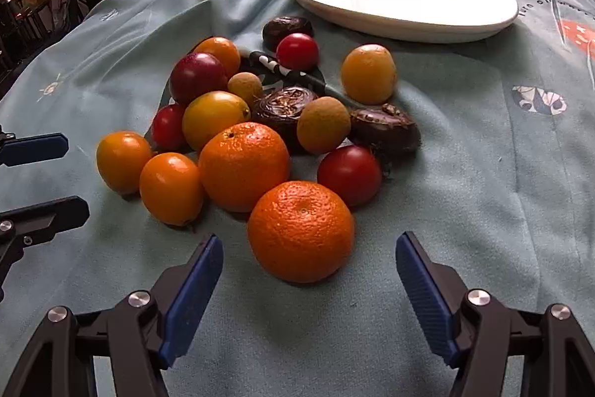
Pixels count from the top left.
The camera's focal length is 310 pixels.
**Find the distance between the large orange at (301, 231) and the counter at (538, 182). [centimeters]**
14.1

**What's the minimum gripper opening that fits around the large orange (centimeters)?**
4.4

**If you measured from the camera, would the counter or the large orange be closer?**
large orange

